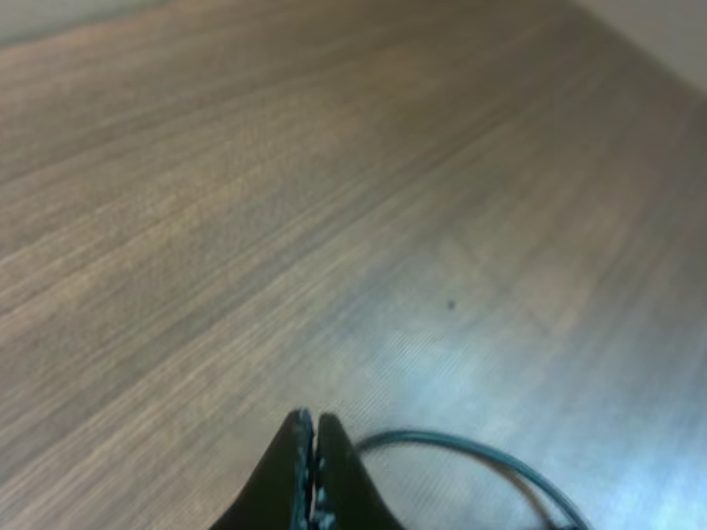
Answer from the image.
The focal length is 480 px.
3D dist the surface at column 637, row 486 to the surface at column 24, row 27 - 46.8 cm
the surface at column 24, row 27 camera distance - 29.3 cm
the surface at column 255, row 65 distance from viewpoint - 35.9 cm
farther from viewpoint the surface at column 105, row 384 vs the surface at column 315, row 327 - the surface at column 315, row 327
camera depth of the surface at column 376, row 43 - 42.8 cm
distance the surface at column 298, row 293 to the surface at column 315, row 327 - 2.2 cm
